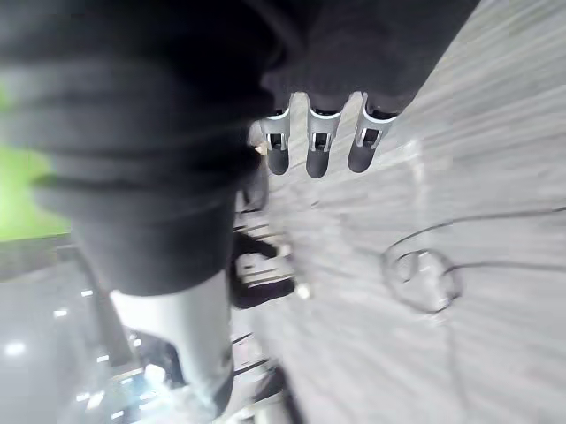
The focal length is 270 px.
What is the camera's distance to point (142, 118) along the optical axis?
0.184 feet

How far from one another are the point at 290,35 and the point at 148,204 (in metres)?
0.06

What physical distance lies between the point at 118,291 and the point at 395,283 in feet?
3.73

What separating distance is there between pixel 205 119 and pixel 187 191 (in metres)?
0.02

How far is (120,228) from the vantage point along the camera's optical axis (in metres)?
0.07

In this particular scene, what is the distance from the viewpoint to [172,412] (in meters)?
0.17

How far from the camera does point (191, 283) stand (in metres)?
0.12

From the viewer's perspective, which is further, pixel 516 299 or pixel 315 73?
pixel 516 299

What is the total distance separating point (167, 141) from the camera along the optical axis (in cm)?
6.1

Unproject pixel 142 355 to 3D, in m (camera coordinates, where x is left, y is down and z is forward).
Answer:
(0.072, 0.072, 0.143)

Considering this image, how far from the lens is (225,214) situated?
10.8 cm

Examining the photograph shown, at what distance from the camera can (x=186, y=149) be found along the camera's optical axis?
0.212 ft

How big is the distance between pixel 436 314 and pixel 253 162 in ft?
3.51

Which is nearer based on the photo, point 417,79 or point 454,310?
point 417,79

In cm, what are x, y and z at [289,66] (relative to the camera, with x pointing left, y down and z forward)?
(-0.4, -4.7, 8.0)

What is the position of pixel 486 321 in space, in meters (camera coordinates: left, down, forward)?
(-0.622, 0.296, 0.785)

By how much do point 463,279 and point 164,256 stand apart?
960 mm

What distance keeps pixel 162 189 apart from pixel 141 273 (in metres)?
0.06

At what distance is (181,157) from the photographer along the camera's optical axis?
65 millimetres

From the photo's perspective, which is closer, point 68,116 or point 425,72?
point 68,116

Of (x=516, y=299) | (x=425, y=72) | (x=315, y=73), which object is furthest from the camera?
(x=516, y=299)

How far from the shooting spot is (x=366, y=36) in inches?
2.99

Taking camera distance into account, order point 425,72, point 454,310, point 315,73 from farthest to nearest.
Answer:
1. point 454,310
2. point 425,72
3. point 315,73
